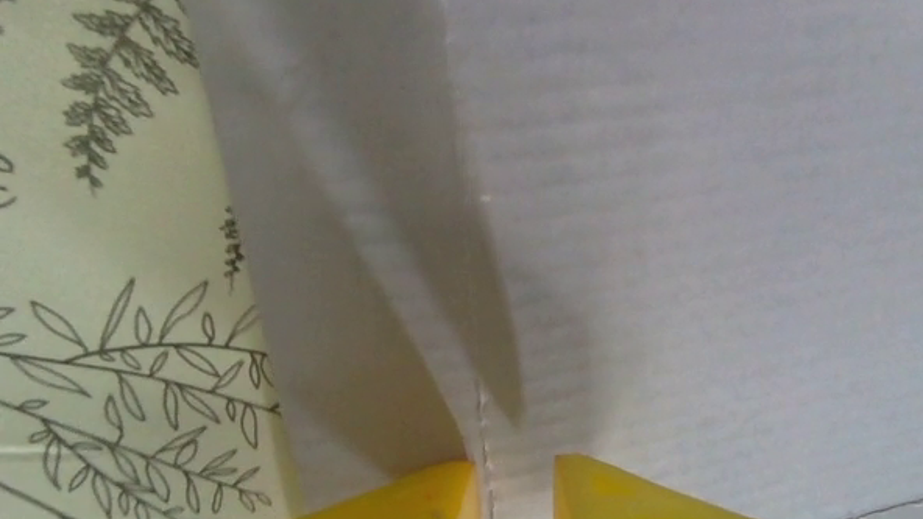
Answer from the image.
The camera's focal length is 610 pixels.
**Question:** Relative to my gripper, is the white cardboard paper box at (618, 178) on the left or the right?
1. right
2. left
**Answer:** 1

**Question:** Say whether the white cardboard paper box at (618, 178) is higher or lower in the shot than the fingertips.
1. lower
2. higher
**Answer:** 2

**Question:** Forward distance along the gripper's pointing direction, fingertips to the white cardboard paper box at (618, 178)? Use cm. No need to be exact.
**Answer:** 1 centimeter

